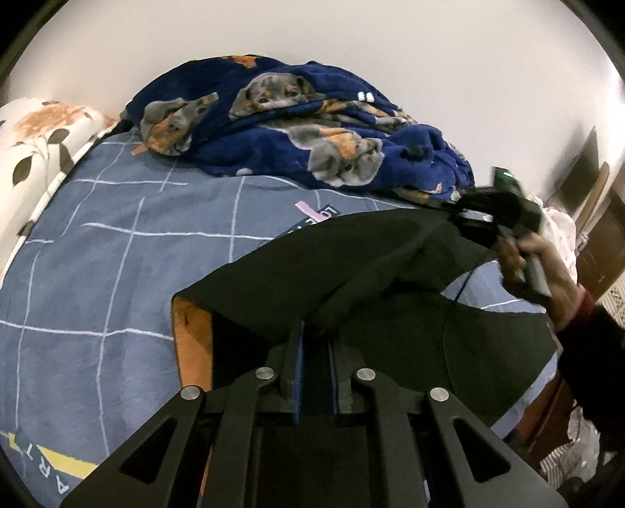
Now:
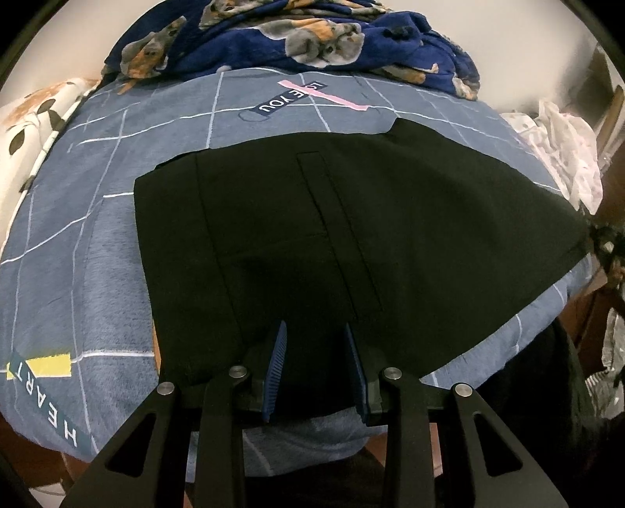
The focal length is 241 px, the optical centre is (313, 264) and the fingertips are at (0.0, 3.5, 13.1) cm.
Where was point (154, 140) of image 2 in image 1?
[169, 261]
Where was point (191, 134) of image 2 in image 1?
[208, 265]
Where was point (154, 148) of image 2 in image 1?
[171, 276]
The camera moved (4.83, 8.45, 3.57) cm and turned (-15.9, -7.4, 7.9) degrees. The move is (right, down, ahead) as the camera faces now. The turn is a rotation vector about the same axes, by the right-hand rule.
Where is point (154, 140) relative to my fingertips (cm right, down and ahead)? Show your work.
Match in image 1: (169, 261)
Lens distortion: too large to triangulate
Depth ≈ 19.0 cm
Right of the camera ≈ -17.0 cm
Down from the camera ≈ -13.3 cm
From the fingertips = (right, down, depth) − fingertips = (-17.0, -13.3, 19.0) − (0.0, 3.5, 13.1) = (-17.0, -16.8, 5.9) cm
Would the fingertips close on that exact spot? no
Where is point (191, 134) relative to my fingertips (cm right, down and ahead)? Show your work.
Match in image 1: (208, 265)
Lens distortion: too large to triangulate
Depth ≈ 20.0 cm
Right of the camera ≈ -12.7 cm
Down from the camera ≈ -13.5 cm
From the fingertips = (right, down, depth) − fingertips = (-12.7, -13.5, 20.0) − (0.0, 3.5, 13.1) = (-12.7, -17.0, 6.9) cm
Would the fingertips close on that exact spot? no
